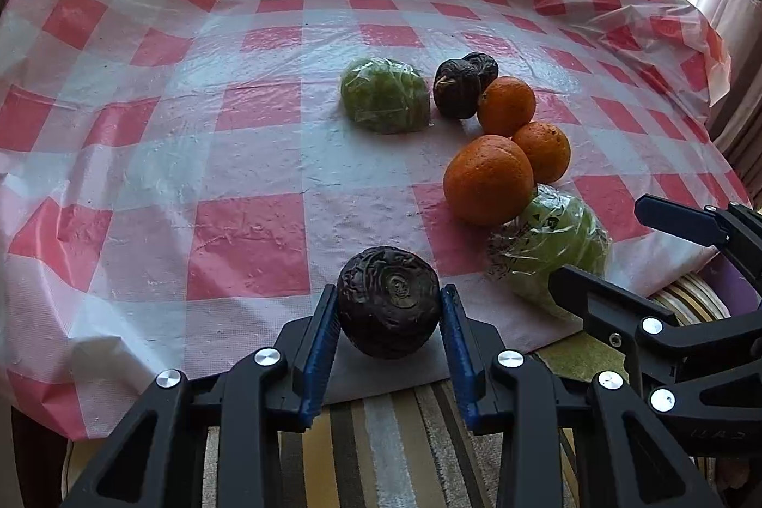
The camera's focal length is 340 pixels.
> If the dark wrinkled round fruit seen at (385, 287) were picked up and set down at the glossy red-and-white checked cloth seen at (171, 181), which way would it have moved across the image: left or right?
left
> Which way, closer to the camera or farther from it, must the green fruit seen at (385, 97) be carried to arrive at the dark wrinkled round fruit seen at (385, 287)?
closer
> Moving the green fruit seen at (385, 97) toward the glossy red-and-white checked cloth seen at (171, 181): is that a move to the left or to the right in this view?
left
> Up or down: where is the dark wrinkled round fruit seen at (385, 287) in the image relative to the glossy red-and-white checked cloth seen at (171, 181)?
down
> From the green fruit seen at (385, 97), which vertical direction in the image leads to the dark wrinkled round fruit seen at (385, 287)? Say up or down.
down
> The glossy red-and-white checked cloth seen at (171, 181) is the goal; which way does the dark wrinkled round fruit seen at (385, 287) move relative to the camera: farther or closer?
farther
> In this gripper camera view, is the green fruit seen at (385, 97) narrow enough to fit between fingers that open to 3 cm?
no
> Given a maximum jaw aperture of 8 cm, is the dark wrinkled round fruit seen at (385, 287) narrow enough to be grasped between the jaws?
yes
